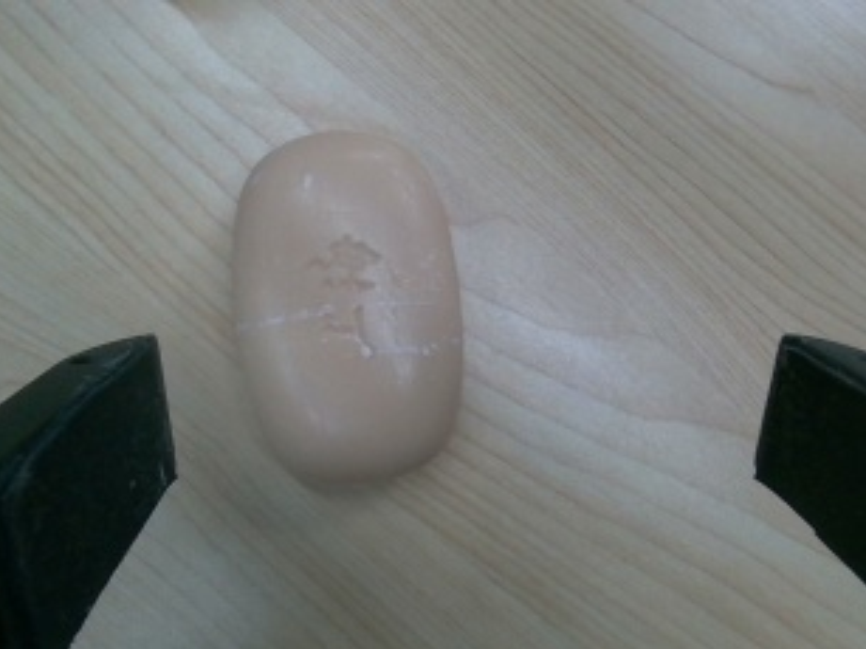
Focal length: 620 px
Looking at the picture, what's the actual width of the pale pink soap bar in millimetres?
55

Depth reading at the pale pink soap bar in millimetres?
147

What would the pale pink soap bar measure tip to tip in millimetres?
88

